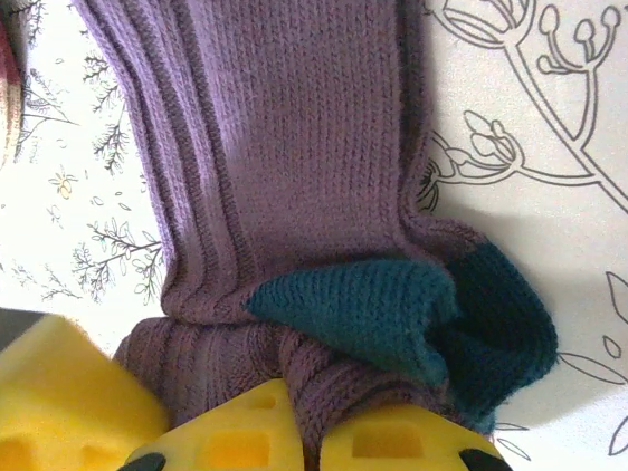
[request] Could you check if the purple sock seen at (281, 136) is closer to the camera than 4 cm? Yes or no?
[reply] No
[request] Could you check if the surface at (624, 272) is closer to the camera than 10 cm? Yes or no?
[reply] Yes
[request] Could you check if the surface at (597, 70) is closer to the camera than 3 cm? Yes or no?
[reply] No
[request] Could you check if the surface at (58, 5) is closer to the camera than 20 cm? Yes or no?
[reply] Yes
